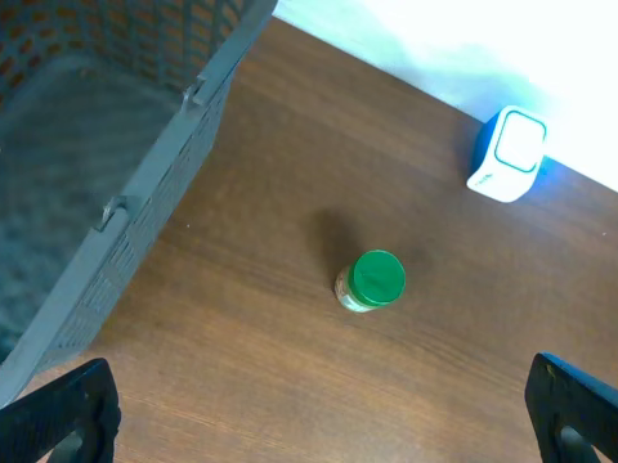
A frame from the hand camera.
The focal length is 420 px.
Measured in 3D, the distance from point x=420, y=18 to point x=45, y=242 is 587 millimeters.
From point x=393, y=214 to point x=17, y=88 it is 525 millimeters.
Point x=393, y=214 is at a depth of 632 millimeters.
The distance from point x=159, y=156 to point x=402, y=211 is 425 millimeters.
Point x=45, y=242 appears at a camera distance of 491 millimeters.
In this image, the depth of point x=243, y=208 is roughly 579 millimeters.
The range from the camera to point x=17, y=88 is 533 millimeters.
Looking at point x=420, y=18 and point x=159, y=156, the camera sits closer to point x=159, y=156.
